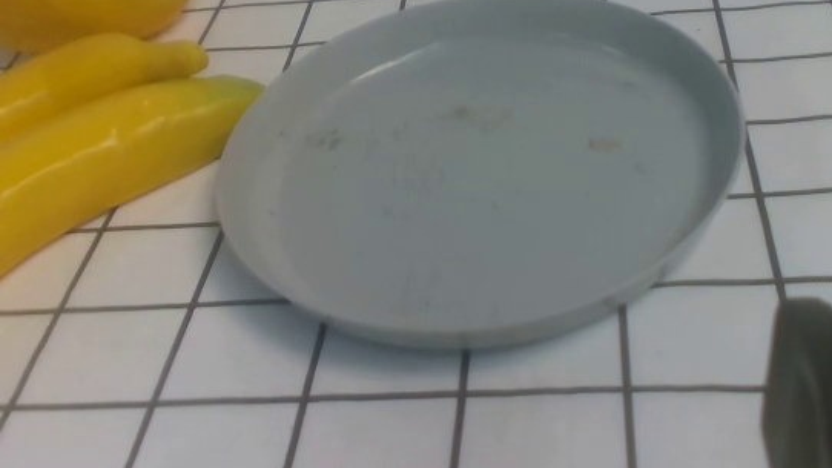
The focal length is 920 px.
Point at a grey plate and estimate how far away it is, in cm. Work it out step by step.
Location: (479, 171)
Edge pixels: (218, 187), (741, 154)
Size in the image = √((741 - 218)² + (187 - 154)²) = 524 px
Actual size ≈ 18.2 cm
Distance = focal length × actual size / size in the image = 920 × 18.2 / 524 = 32.0 cm
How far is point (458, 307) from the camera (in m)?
0.291
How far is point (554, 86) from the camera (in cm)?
36.9
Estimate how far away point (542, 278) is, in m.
0.297
